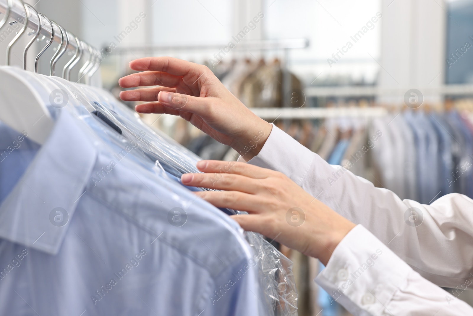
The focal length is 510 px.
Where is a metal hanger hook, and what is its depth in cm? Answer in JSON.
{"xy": [33, 37], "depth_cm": 50.9}
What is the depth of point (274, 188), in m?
0.42
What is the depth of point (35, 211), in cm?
38.2
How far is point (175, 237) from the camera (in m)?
0.38
